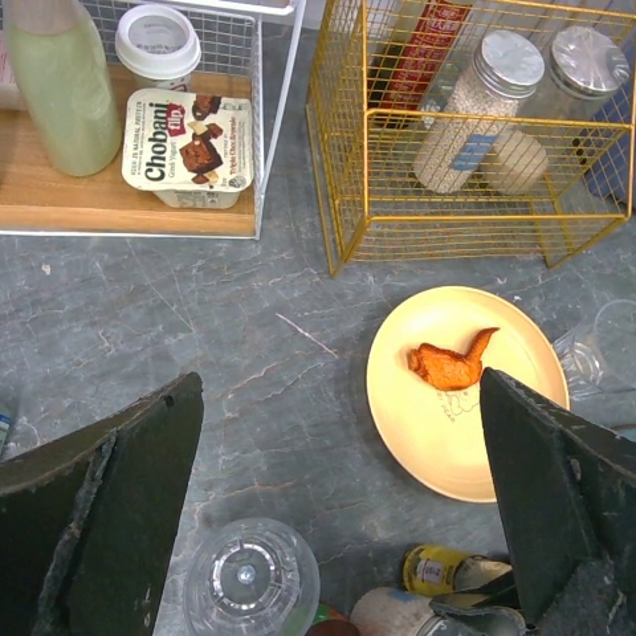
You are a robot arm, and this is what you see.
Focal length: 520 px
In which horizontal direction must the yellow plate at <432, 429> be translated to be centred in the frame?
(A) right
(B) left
B
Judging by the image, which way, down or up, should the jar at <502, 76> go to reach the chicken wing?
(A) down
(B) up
A
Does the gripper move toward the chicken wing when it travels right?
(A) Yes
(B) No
A
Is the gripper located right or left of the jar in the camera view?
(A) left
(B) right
A
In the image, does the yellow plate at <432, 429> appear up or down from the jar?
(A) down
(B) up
A
